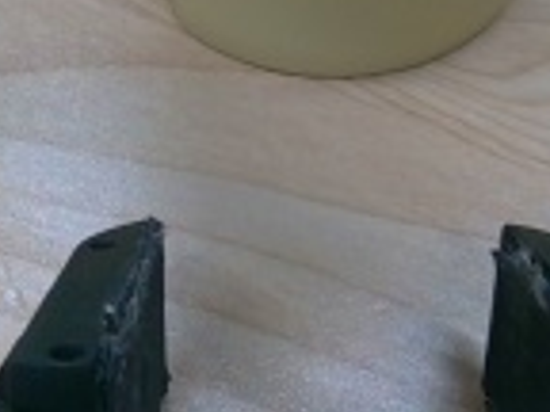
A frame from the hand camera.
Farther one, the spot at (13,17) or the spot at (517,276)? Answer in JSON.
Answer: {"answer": "spot at (13,17)"}
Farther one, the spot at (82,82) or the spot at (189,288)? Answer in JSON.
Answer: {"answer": "spot at (82,82)"}
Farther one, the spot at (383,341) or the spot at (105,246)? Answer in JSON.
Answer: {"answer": "spot at (383,341)"}
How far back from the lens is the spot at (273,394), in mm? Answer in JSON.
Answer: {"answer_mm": 108}
